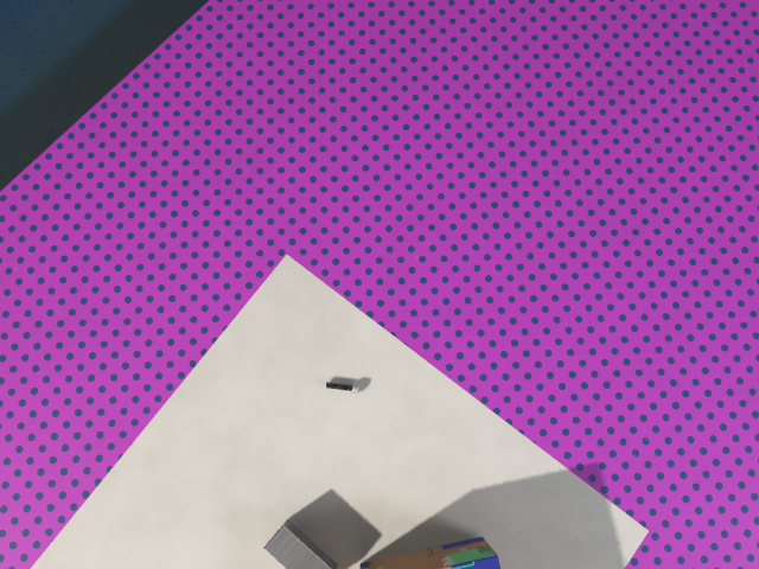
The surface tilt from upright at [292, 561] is 90°.
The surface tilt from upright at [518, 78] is 90°.
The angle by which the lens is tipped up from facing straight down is 10°.
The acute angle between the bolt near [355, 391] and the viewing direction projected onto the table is 85°.
